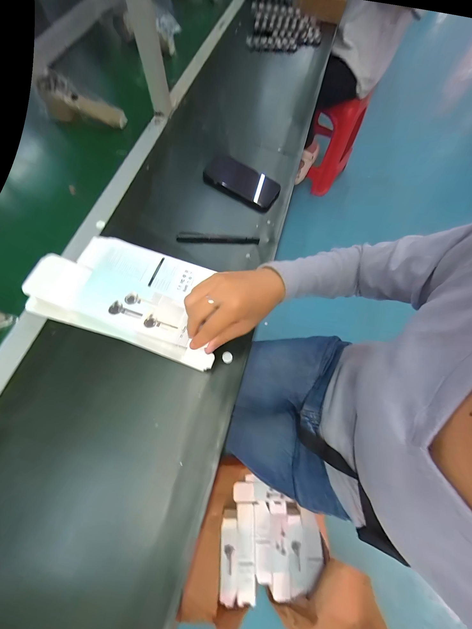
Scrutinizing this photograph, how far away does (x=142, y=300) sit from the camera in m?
0.305

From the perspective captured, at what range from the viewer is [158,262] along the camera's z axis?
0.326 m

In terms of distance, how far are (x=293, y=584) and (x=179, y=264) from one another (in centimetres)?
110.0

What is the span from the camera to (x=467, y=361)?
183mm

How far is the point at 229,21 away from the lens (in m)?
0.642

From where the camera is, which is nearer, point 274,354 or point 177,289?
point 177,289

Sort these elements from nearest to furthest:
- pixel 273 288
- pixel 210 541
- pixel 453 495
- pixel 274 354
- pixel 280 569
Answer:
pixel 453 495, pixel 273 288, pixel 274 354, pixel 280 569, pixel 210 541

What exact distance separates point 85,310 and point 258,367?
0.298m

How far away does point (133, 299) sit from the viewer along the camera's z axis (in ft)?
0.998

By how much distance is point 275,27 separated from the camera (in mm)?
694

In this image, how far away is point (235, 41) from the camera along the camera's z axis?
2.295ft

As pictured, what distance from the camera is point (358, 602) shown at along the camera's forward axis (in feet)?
2.262

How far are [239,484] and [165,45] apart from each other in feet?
4.505

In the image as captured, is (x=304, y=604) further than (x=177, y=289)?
Yes

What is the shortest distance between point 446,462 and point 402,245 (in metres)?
0.231

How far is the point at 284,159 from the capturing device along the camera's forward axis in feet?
1.698

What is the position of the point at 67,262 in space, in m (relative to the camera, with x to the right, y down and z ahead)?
(-0.234, -0.072, 0.320)

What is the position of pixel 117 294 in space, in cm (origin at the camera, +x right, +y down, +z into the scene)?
(-15.7, -2.6, 30.5)

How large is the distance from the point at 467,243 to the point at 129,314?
35.7 cm

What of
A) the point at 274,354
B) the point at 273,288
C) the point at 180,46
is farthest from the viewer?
the point at 180,46

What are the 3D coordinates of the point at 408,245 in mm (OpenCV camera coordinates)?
(209, -83, 277)

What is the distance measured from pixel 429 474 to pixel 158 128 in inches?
27.96

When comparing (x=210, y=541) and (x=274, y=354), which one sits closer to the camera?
(x=274, y=354)
